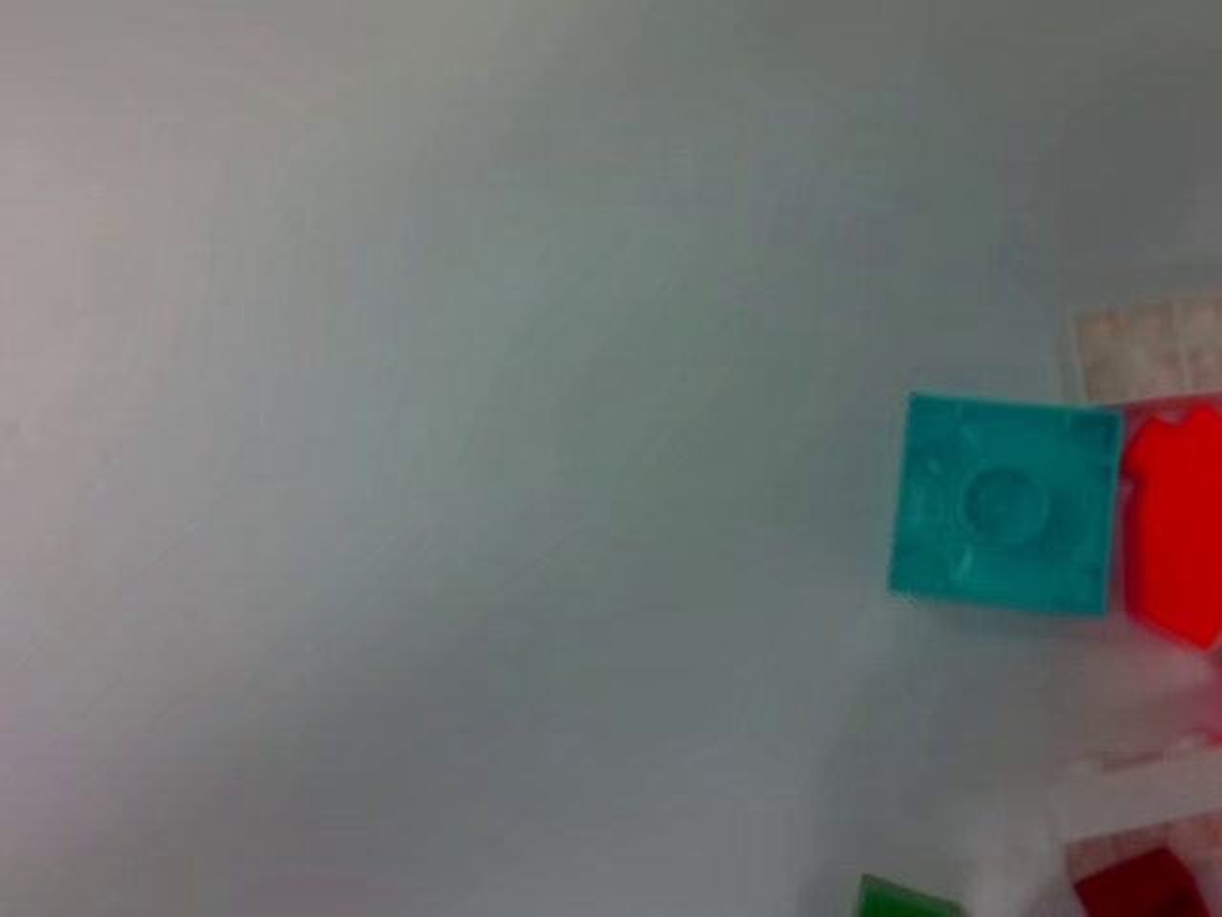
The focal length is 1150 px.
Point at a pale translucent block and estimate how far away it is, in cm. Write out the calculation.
Pixel: (1144, 344)
Endpoints: (1145, 302), (1157, 398)
Span in pixels = sqrt((1157 - 1145)**2 + (398 - 302)**2) = 97 px
Real span ~ 1.6 cm
Distance from the camera = focal length * real span / span in pixels = 1150 * 1.6 / 97 = 19.0 cm
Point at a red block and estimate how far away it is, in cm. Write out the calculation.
Pixel: (1177, 516)
Endpoints: (1171, 417), (1171, 635)
Span in pixels = 635 - 417 = 218 px
Real span ~ 3.3 cm
Distance from the camera = focal length * real span / span in pixels = 1150 * 3.3 / 218 = 17.4 cm
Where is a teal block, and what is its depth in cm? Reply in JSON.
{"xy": [1007, 501], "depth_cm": 18.0}
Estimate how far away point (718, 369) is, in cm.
20.1
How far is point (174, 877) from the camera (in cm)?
20.9
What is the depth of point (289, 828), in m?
0.206
